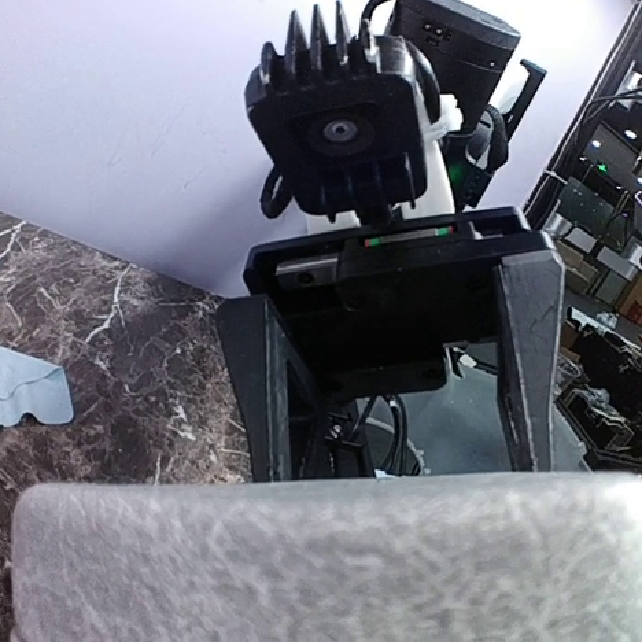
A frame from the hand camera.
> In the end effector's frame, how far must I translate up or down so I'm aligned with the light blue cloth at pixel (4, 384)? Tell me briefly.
It's 85 millimetres down.
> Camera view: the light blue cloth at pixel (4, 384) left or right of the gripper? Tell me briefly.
From what I can see, left.
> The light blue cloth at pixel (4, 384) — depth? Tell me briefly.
Maybe 296 millimetres.
